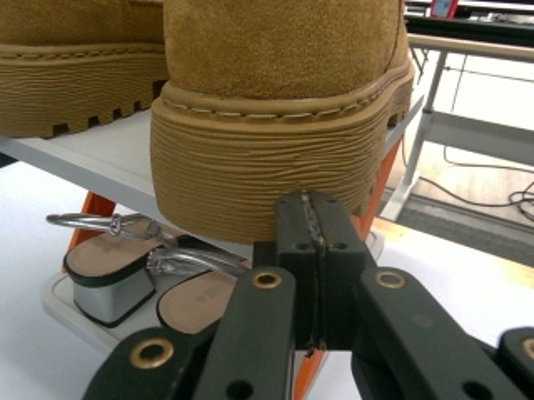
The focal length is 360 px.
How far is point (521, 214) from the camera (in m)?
1.618
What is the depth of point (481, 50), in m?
0.836
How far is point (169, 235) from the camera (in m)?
0.280
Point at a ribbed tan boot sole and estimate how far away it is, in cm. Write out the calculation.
Pixel: (19, 90)
Opposite edges: (46, 136), (51, 48)
Size in the image = √((51 - 46)² + (136 - 48)²) = 88 px
Real size ≈ 4.6 cm
Depth = focal length · real size / size in the image = 360 · 4.6 / 88 = 18.8 cm
